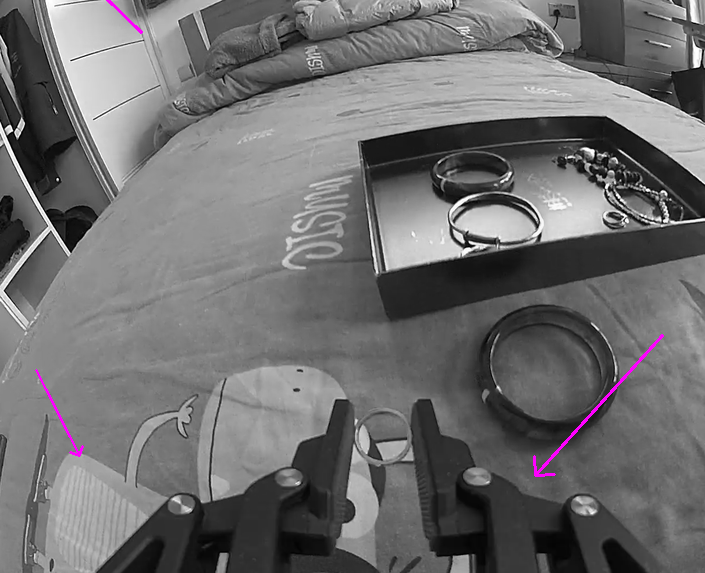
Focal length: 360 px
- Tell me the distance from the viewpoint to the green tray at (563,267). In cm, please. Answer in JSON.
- {"result_cm": 18.6}
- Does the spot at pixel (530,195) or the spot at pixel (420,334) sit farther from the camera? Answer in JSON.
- {"result": "spot at pixel (530,195)"}
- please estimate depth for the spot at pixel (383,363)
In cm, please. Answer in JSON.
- {"result_cm": 19.3}
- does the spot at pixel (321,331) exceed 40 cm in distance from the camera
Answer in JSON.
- {"result": false}
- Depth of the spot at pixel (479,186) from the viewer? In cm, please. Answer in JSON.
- {"result_cm": 27.3}
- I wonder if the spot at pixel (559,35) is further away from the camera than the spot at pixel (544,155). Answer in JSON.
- {"result": true}
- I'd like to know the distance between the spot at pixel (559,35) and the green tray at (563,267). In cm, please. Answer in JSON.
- {"result_cm": 202.4}
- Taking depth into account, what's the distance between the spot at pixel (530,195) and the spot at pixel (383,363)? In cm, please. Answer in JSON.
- {"result_cm": 19.3}
